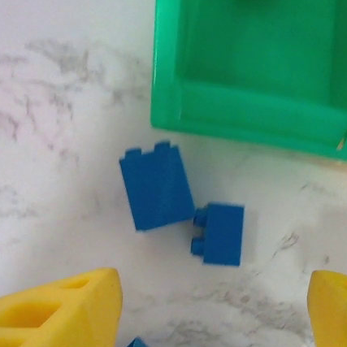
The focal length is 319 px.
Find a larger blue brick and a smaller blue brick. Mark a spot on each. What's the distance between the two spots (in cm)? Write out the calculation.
Larger blue brick: pixel (155, 188), depth ≈ 16.3 cm
Smaller blue brick: pixel (219, 232), depth ≈ 16.3 cm
Difference in the image plane ≈ 4.0 cm
Depth difference = 16.3 - 16.3 = 0.0 cm
Straight-line distance = √(difference in the image plane² + depth difference²) = √(4.0² + 0.0²) = 4.0 cm
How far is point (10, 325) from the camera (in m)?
0.068
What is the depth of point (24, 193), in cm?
18.4
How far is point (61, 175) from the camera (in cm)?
18.8
